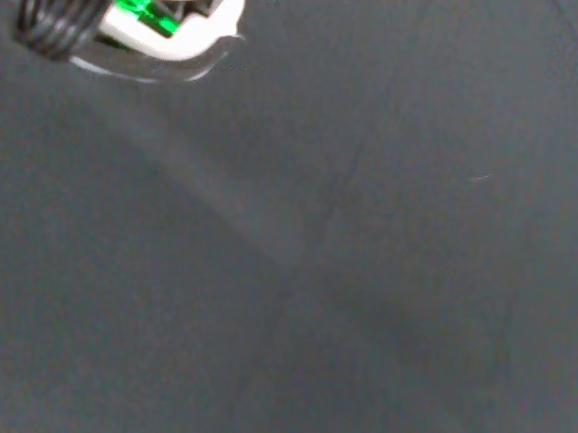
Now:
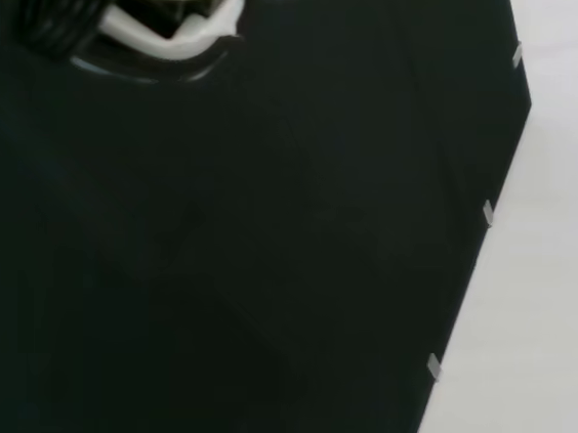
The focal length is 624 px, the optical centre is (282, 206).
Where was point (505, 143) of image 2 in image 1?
out of view
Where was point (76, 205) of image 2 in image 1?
[216, 204]
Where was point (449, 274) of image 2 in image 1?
out of view
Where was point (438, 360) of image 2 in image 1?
out of view
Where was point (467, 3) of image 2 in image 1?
out of view
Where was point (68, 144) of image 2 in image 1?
[197, 145]
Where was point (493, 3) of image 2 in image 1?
out of view
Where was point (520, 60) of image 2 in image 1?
out of view
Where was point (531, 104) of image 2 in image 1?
out of view
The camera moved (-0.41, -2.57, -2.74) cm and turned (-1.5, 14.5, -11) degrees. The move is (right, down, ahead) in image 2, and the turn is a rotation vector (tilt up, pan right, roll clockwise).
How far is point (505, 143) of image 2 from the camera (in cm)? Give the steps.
Same point in image 1: out of view, so can't triangulate
Depth ≈ 96.9 cm
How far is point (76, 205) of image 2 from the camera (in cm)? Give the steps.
Same point in image 1: (216, 204)
Lens distortion: small
Without the rotation = (216, 204) rotated by (1.5, -14.5, 11) degrees = (53, 158)
Shift in y = 158 - 205 = -47 px
Pixels from centre = 158 - 206 = -48 px
Depth = (focal length × move down - pixels from centre × move ahead) / shift = (624 × (-2.57) - (-48) × (-2.74)) / (-47) = (-1603.68 - 131.52) / (-47) = -1735.2 / (-47) = 36.9 cm
